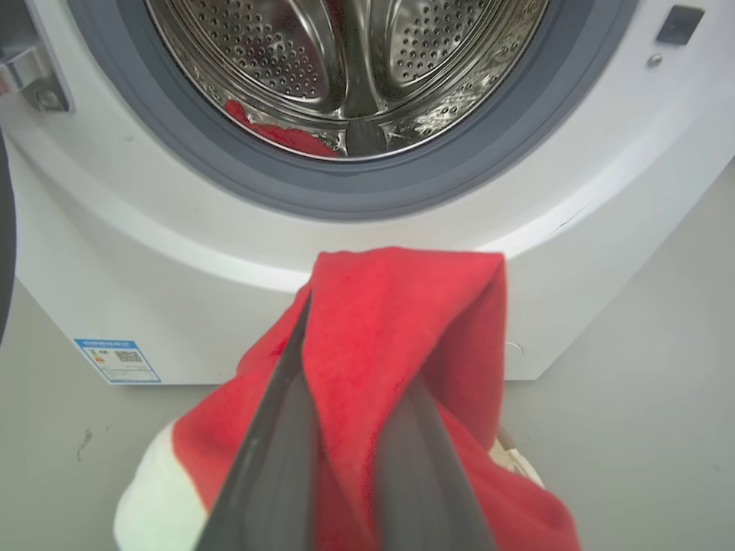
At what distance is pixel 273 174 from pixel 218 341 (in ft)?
0.74

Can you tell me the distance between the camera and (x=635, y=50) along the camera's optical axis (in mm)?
248

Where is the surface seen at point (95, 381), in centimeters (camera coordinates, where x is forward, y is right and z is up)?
(53.3, -39.7, -15.5)

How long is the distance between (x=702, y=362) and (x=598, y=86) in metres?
0.62

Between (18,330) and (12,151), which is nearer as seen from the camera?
(12,151)

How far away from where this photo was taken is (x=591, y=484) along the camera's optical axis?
1.656 ft

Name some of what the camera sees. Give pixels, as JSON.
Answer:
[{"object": "garment", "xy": [395, 322]}]

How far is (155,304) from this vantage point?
377mm

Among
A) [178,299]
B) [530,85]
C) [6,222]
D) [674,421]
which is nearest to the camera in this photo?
[6,222]

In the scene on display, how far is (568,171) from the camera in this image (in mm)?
317

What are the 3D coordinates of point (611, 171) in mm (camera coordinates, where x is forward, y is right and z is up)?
(308, 198, 85)

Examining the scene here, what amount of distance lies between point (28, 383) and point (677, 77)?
81.7cm

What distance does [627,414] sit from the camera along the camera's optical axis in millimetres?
576

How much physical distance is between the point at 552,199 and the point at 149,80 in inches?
12.94

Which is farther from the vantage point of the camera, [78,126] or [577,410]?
[577,410]

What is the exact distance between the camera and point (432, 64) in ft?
2.01

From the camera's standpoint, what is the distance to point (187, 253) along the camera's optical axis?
33.8 centimetres

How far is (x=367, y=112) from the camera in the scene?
2.157ft
